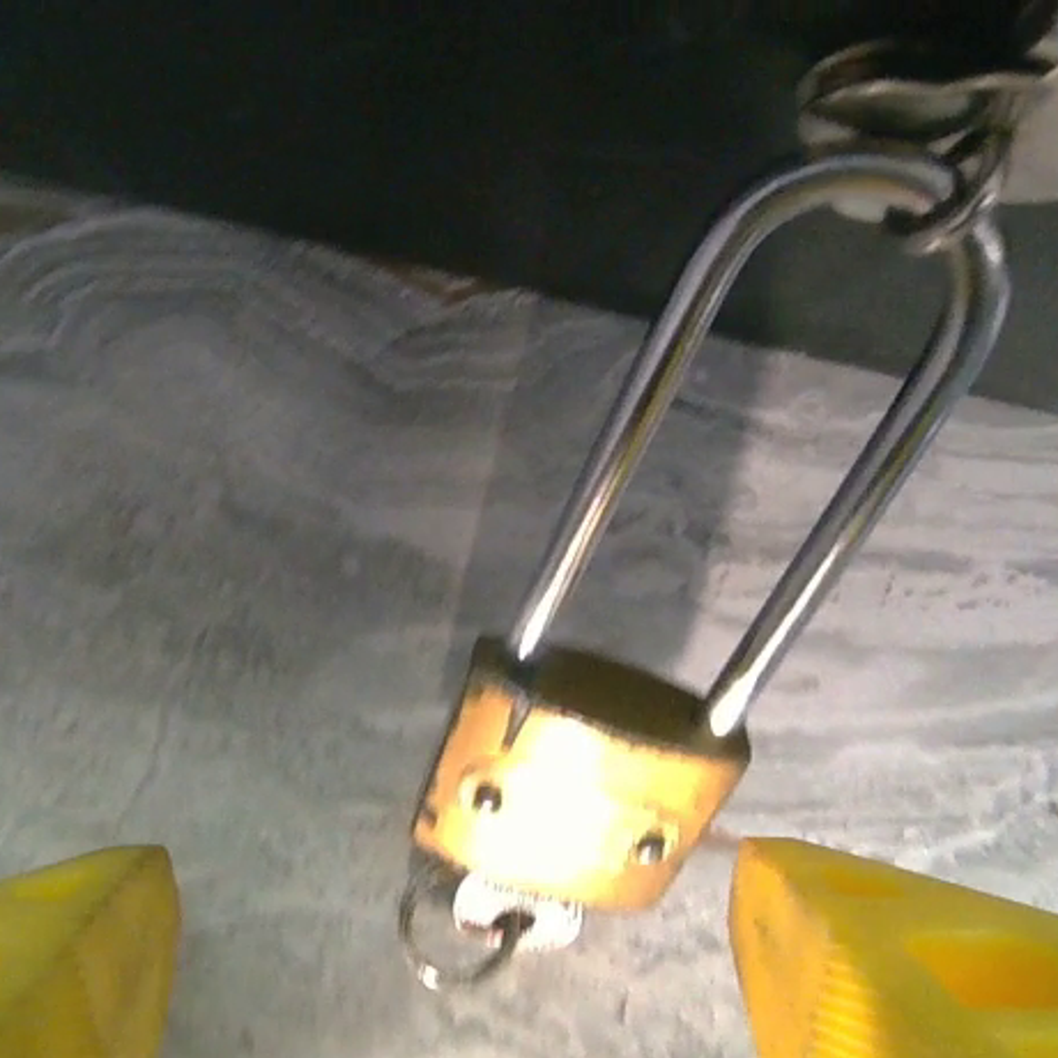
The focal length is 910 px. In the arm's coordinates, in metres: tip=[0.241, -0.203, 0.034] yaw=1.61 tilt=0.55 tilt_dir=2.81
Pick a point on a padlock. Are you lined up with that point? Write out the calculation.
Padlock: pixel (585, 785)
Going straight down, the gripper lands at: (433, 870)
Error right in the picture ≈ 0.013 m
Error up in the picture ≈ 0.011 m
Picture right, in the arm's axes = (cos(yaw), sin(yaw)) = (cos(1.61), sin(1.61)) = (-0.039, 0.999)
Picture up, in the arm's axes = (-sin(yaw), cos(yaw)) = (-0.999, -0.039)
Move = error right · picture right + error up · picture up = 0.013 · (-0.039, 0.999) + 0.011 · (-0.999, -0.039) = (-0.011, 0.013) m
Target = tip + move = (0.241, -0.203) + (-0.011, 0.013) = (0.230, -0.190) m
Distance to move = √((-0.011)² + 0.013²) = 0.017 m
Lined up (within 0.02 m)? 0.017 < 0.02, so yes
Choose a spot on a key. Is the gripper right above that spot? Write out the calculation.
Key: pixel (484, 932)
Going straight down, the gripper lands at: (433, 870)
Error right in the picture ≈ 0.009 m
Error up in the picture ≈ -0.010 m
Picture right, in the arm's axes = (cos(yaw), sin(yaw)) = (cos(1.61), sin(1.61)) = (-0.039, 0.999)
Picture up, in the arm's axes = (-sin(yaw), cos(yaw)) = (-0.999, -0.039)
Move = error right · picture right + error up · picture up = 0.009 · (-0.039, 0.999) + (-0.010) · (-0.999, -0.039) = (0.010, 0.009) m
Target = tip + move = (0.241, -0.203) + (0.010, 0.009) = (0.251, -0.194) m
Distance to move = √(0.010² + 0.009²) = 0.013 m
Lined up (within 0.02 m)? 0.013 < 0.02, so yes
